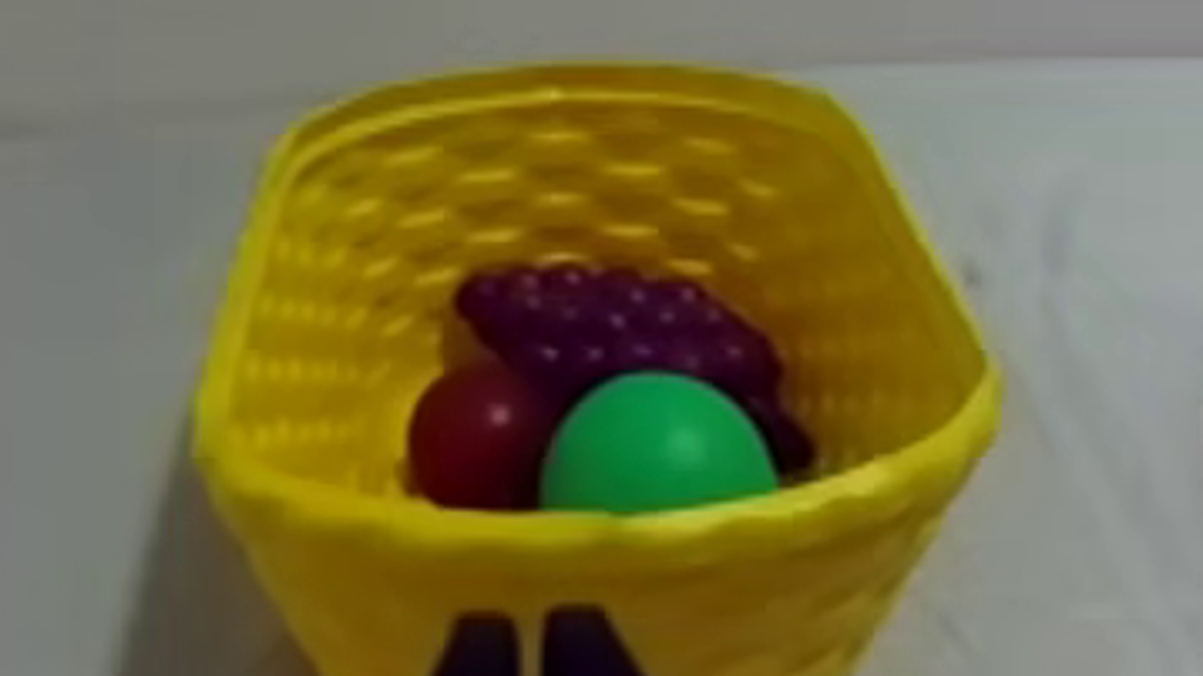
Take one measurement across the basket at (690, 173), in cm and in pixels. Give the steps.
Physical size ≈ 18.5 cm
Opposite edges: (206, 369), (985, 445)
Apparent size = √((985 − 206)² + (445 − 369)²) = 783 px
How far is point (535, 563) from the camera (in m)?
0.25
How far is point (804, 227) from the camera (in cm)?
40.5
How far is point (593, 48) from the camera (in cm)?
67.7
